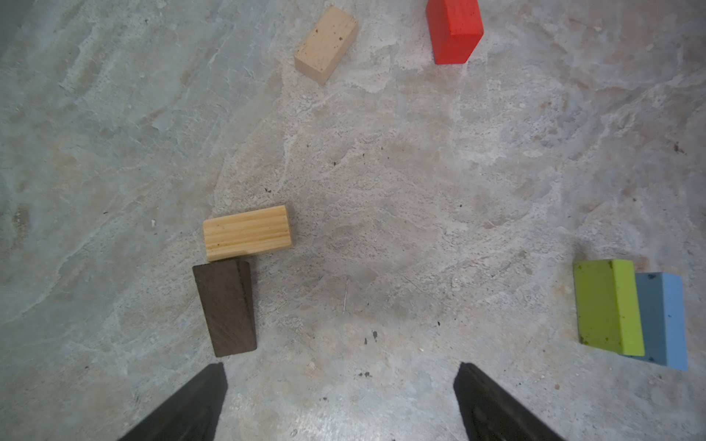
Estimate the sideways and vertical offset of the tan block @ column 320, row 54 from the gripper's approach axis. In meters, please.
0.015 m left, then 0.122 m up

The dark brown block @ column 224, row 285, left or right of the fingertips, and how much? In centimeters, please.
7.7 cm left

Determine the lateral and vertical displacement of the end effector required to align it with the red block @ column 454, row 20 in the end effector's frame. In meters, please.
0.096 m right, then 0.144 m up

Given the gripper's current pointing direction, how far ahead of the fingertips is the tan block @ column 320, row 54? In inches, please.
7.4 in

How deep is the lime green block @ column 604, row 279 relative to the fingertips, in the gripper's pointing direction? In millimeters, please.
83 mm

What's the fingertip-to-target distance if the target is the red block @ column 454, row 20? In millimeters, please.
258 mm

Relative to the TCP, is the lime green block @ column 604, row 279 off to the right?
Yes

